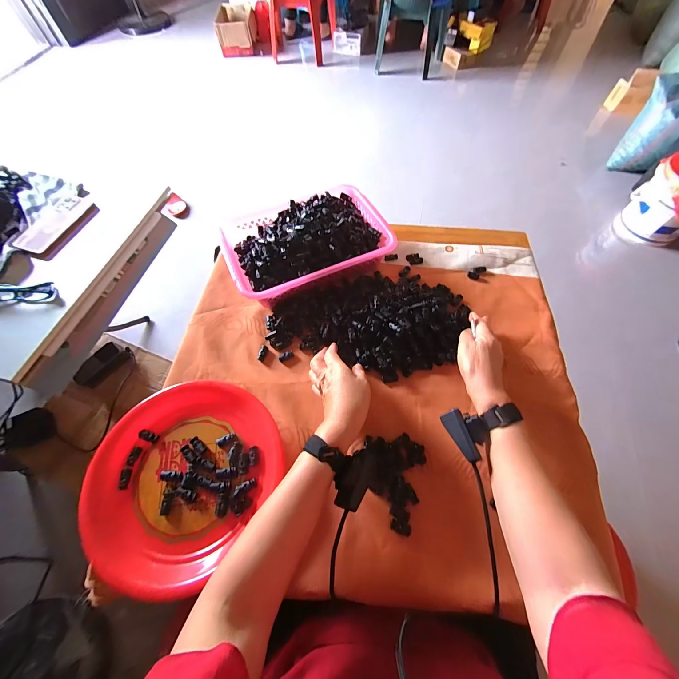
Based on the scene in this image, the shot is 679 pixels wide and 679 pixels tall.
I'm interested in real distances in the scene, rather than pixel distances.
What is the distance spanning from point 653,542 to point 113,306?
91.71 inches

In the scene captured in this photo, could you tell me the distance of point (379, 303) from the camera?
525mm

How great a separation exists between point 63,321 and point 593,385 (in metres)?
1.920

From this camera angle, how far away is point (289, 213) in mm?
598

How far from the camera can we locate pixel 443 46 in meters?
2.034

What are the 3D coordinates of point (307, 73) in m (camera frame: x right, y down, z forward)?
(-0.223, -1.870, 2.078)

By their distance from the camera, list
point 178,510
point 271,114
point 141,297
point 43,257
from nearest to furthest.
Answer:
1. point 178,510
2. point 43,257
3. point 141,297
4. point 271,114

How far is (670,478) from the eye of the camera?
1.368 metres

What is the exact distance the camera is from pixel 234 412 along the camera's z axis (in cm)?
45.4

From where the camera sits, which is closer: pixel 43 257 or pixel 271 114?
pixel 43 257

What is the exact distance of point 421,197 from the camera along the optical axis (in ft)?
5.577

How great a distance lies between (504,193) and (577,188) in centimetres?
32.8

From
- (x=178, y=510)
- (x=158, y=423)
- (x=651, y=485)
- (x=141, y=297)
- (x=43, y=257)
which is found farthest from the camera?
(x=651, y=485)

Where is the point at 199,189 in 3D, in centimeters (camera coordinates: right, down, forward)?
(-68.7, -73.5, 145.3)

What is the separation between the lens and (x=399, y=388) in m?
0.497

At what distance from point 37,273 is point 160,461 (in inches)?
19.68

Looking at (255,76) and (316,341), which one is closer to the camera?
(316,341)

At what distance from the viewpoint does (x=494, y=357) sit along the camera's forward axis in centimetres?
43.4

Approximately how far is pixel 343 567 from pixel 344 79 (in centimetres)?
263.2

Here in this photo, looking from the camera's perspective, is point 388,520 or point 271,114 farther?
point 271,114

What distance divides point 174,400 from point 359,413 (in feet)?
0.928

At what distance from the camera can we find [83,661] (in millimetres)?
693

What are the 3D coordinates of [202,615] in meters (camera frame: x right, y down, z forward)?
(-0.122, 0.245, 0.262)
